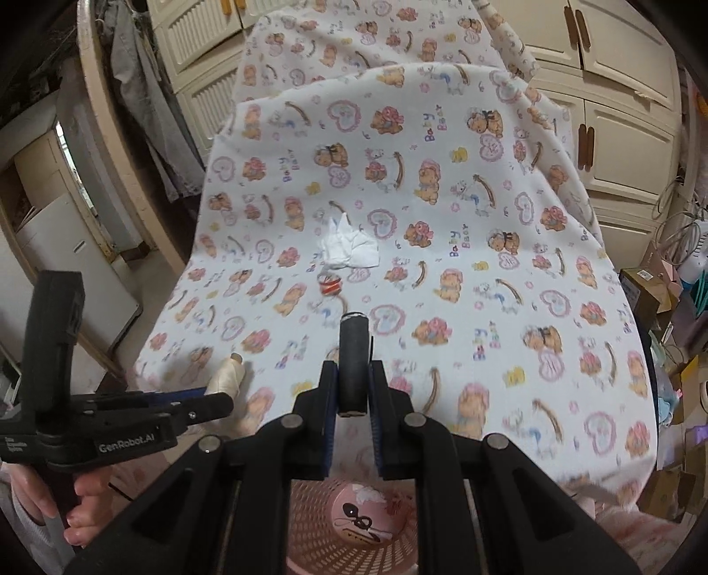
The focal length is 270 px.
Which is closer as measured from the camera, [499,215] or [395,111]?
[395,111]

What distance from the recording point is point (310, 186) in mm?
294

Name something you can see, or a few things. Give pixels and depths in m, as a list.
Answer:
- black roll [354,362]: 0.120 m

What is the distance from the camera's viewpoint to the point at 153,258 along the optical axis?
174.3 centimetres

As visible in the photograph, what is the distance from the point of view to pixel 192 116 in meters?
0.49

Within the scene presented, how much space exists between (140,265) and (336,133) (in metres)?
2.31

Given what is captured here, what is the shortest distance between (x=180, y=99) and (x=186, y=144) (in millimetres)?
147

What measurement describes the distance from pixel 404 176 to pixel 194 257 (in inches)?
14.41

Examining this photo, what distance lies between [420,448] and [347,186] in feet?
0.92

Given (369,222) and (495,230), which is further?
(369,222)

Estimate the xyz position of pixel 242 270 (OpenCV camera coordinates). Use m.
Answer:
(-0.153, -0.039, 0.358)

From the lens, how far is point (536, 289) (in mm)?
222

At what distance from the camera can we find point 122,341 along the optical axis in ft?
3.50

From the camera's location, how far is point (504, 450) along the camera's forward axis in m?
0.06

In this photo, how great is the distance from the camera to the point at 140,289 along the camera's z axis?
1435 mm

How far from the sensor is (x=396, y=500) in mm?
431

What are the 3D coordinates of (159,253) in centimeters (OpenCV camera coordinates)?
(-156.2, -36.6, 177.6)

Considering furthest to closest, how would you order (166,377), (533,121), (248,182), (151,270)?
(151,270), (248,182), (166,377), (533,121)
